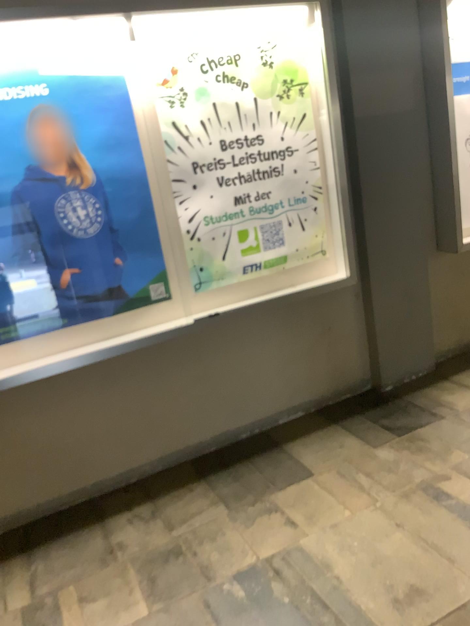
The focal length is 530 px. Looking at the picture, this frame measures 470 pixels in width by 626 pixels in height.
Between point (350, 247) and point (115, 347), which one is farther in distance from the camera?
point (350, 247)

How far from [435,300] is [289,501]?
1704 mm

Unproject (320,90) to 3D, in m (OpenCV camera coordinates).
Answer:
(0.45, -1.12, 2.74)

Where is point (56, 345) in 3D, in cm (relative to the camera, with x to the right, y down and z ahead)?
(-82, 18, 243)

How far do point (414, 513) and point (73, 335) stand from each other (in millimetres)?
1670

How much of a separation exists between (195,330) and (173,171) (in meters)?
0.81

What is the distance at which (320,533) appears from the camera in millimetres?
2139

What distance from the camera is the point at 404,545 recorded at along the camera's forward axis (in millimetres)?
1995

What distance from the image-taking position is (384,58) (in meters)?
2.88

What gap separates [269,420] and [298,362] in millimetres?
380

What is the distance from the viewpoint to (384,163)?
3.01 metres

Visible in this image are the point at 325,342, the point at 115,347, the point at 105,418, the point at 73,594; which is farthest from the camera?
the point at 325,342

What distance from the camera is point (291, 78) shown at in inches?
106

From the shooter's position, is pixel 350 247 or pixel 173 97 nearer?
pixel 173 97

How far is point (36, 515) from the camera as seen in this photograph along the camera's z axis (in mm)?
2551

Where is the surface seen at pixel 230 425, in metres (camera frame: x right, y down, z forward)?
(-0.02, 0.67, 2.96)

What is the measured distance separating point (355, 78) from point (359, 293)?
47.1 inches

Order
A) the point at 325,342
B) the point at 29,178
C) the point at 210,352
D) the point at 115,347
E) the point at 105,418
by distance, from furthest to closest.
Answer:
the point at 325,342
the point at 210,352
the point at 105,418
the point at 115,347
the point at 29,178

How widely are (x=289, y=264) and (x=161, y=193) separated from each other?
2.64 feet

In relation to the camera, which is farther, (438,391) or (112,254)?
(438,391)

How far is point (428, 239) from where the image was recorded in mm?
3303

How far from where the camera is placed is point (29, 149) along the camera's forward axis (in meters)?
2.25

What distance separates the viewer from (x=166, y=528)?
2.33 metres
